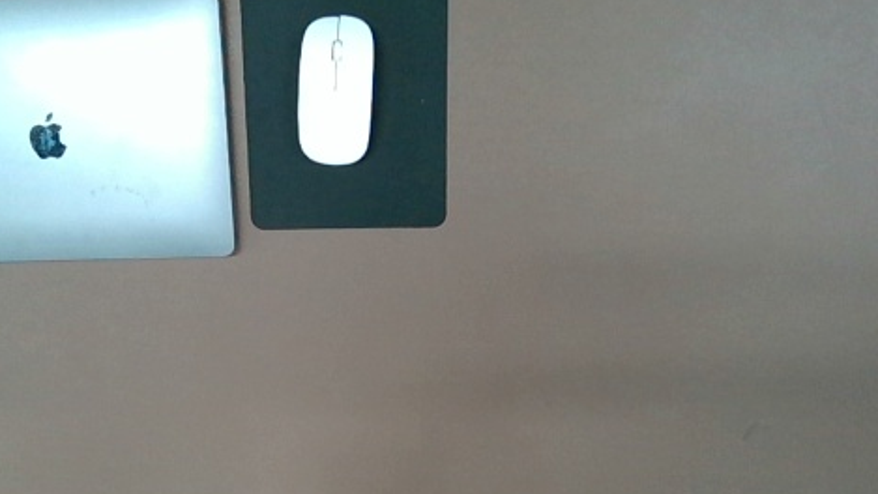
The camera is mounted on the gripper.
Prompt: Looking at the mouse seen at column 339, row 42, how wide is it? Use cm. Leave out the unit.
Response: 5.7

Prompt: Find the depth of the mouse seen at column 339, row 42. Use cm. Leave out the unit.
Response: 55.6

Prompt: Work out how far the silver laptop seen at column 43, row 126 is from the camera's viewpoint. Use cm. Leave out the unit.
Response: 59.6

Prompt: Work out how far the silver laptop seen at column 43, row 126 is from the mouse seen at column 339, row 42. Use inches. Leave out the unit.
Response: 10.0

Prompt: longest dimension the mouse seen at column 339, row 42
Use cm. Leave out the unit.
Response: 11.3

